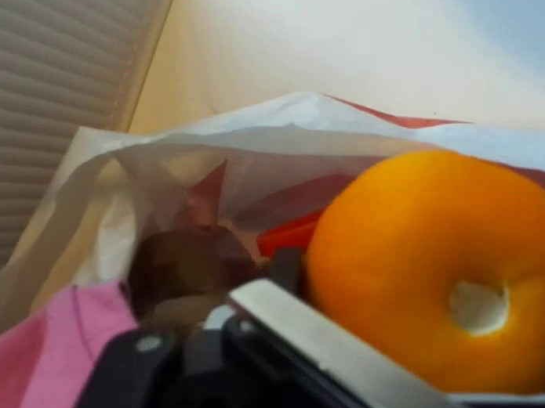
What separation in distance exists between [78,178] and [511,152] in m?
0.132

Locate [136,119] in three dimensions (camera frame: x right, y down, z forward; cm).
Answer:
(-6.2, -3.9, 27.4)

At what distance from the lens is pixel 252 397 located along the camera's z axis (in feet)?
0.374

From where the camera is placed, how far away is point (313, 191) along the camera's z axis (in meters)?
0.226

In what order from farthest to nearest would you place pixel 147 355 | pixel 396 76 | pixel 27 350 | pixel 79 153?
pixel 396 76, pixel 79 153, pixel 27 350, pixel 147 355

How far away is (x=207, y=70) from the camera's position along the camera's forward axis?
0.864 feet

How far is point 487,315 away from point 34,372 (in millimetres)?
113

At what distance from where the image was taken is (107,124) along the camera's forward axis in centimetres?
26.0

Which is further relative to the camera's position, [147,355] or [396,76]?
[396,76]

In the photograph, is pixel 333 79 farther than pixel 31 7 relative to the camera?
Yes

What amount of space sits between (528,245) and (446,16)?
13.3cm

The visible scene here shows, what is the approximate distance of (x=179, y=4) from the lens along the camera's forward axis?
0.880 feet

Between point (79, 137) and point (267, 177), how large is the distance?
69mm

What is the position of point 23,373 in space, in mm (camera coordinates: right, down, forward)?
(-62, 43, 155)

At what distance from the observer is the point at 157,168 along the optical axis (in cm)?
19.6

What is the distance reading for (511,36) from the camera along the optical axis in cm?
22.3

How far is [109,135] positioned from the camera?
0.608ft

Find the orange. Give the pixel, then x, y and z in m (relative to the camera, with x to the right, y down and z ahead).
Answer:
[423,240], at (0.035, 0.009, 0.130)
